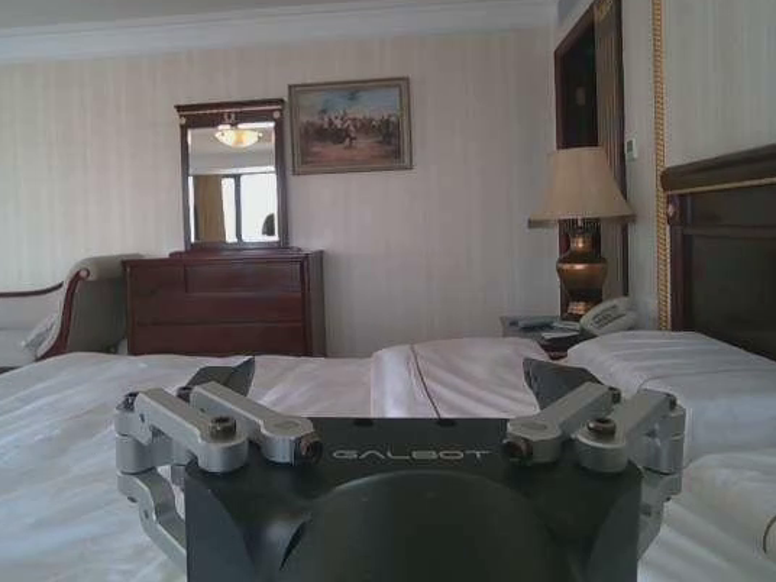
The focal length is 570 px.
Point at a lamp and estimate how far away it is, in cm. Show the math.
Pixel: (581, 197)
Opposite edges: (553, 152), (604, 275)
Apparent size = √((604 − 553)² + (275 − 152)²) = 133 px
Actual size ≈ 55.4 cm
Depth = focal length × actual size / apparent size = 570 × 55.4 / 133 = 237.4 cm
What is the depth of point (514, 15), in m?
3.629
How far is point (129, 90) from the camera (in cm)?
388.4
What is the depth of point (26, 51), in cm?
393.7
